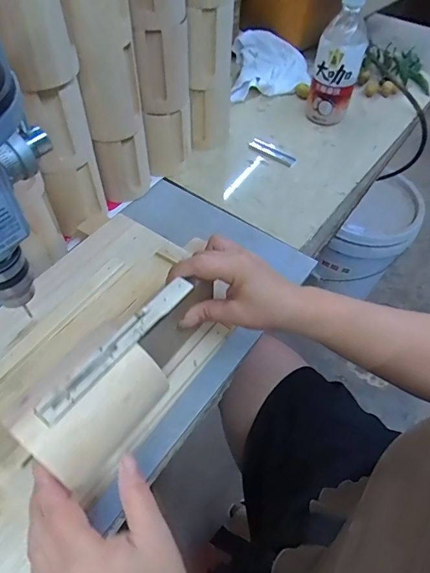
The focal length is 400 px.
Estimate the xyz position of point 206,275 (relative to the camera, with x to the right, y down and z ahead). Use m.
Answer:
(-0.007, -0.010, 0.342)

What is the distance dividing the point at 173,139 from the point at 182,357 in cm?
32.6

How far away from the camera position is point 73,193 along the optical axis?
472 millimetres

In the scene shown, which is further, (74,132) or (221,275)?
(74,132)

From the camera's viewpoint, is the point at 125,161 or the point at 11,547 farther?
the point at 125,161

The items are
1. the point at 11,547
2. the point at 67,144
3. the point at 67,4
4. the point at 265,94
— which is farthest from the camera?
the point at 265,94

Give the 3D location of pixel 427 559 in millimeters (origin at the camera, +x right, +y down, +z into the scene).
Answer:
(96, 123, 182)

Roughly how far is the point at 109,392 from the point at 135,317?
2.37 inches

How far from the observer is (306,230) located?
54.0cm

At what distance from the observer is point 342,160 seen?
0.610 meters

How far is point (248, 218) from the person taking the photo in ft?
1.791

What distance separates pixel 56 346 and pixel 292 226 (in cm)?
32.9

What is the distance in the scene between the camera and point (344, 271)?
1.081 metres

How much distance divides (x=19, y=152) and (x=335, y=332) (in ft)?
0.889

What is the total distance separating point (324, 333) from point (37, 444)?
0.770 ft

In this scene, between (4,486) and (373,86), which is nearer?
(4,486)

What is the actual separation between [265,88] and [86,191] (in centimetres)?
39.8

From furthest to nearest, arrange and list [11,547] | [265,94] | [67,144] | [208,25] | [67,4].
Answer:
[265,94]
[208,25]
[67,144]
[67,4]
[11,547]

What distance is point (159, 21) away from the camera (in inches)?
17.18

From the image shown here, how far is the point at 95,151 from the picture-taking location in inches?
19.11

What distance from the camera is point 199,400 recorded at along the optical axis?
0.398 meters

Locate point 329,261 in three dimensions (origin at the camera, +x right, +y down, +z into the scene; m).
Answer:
(0.305, -0.066, 1.070)

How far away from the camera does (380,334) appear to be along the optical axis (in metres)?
0.340
